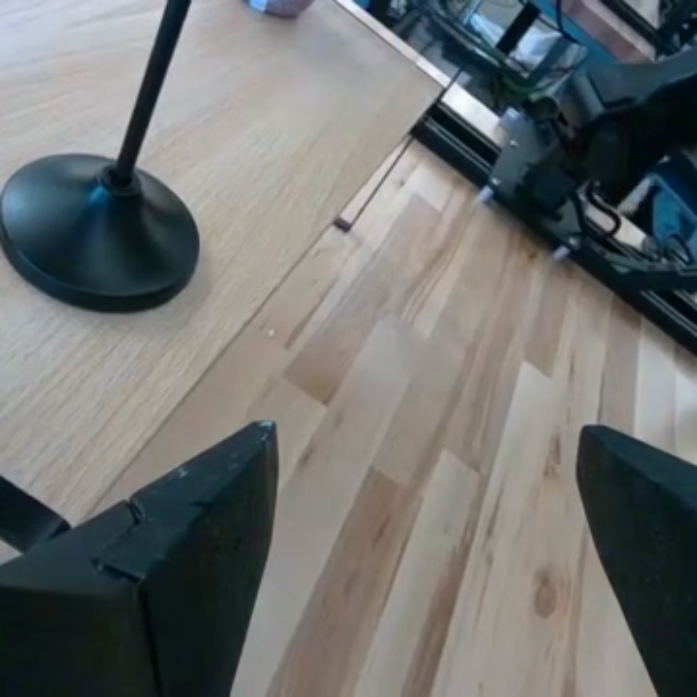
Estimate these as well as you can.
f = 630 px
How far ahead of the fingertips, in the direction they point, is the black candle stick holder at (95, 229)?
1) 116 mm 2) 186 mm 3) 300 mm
1
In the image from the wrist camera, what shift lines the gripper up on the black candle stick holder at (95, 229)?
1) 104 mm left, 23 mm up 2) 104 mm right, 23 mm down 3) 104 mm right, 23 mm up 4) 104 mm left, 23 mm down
1
